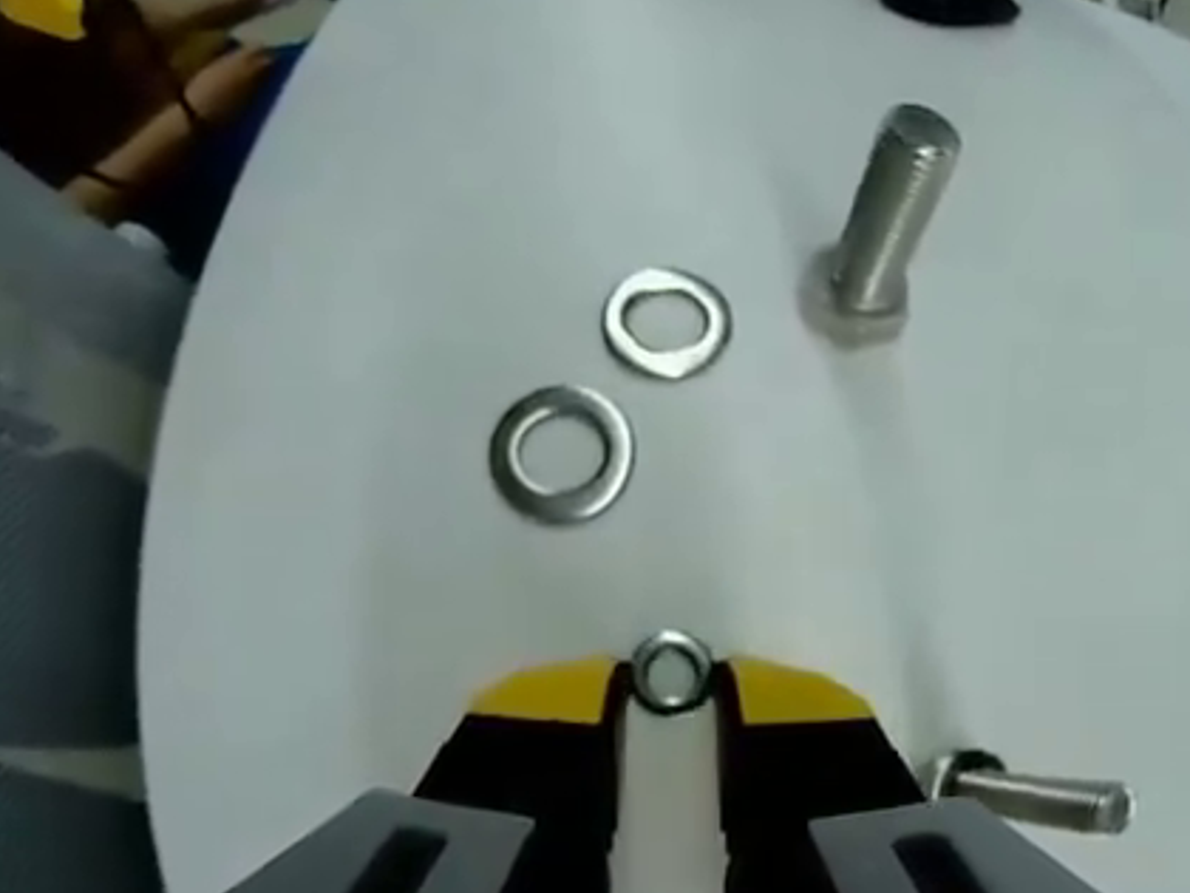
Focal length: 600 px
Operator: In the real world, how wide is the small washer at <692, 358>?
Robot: 36 mm
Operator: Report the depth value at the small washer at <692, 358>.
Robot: 161 mm
